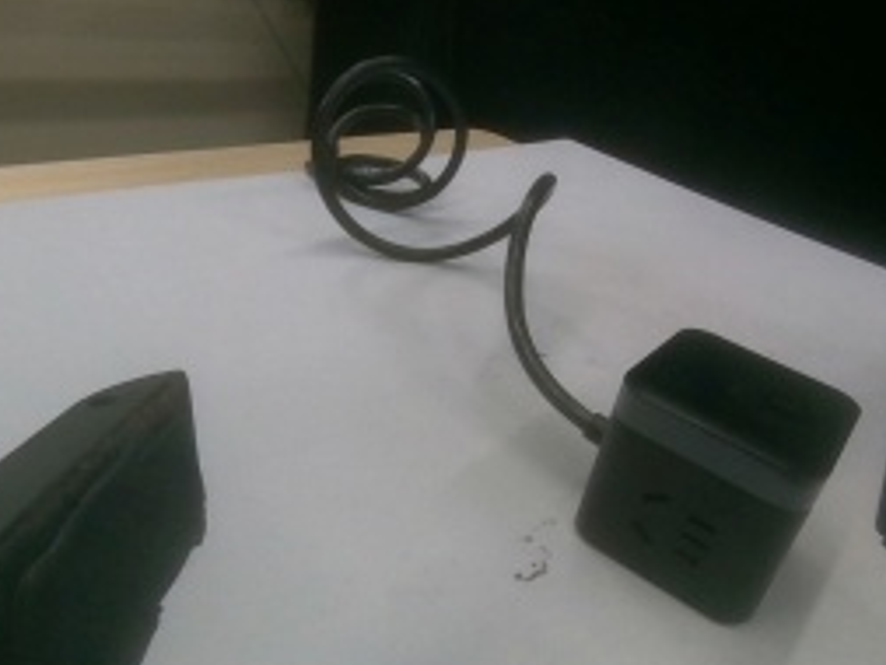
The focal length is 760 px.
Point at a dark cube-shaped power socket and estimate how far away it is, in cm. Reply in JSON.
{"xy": [726, 435], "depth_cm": 20.0}
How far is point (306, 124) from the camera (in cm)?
180.4
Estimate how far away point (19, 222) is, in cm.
33.9
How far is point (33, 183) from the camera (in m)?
0.431
